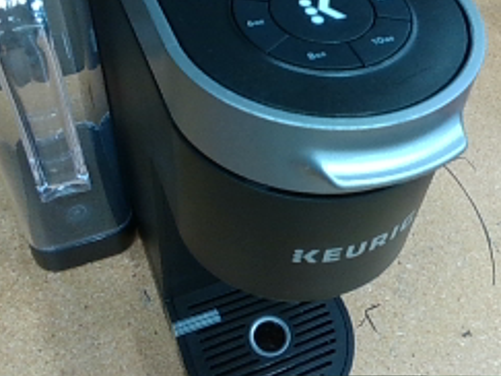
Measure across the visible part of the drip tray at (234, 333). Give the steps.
Actual size ≈ 12.2 cm
Edges: (174, 330), (351, 330)
Apparent size = 351 − 174 = 177 px
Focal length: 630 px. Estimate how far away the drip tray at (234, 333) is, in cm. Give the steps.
Depth = focal length × actual size / apparent size = 630 × 12.2 / 177 = 43.4 cm
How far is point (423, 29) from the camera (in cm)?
22.9
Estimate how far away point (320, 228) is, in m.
0.232
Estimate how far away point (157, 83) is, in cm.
24.1
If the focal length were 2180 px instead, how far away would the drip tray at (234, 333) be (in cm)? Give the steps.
Depth = focal length × actual size / apparent size = 2180 × 12.2 / 177 = 150.3 cm
